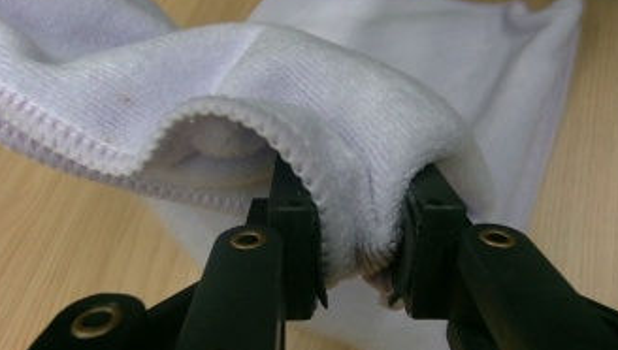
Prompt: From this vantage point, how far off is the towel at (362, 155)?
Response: about 9cm

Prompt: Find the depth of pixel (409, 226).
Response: about 9cm

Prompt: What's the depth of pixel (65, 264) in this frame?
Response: about 24cm

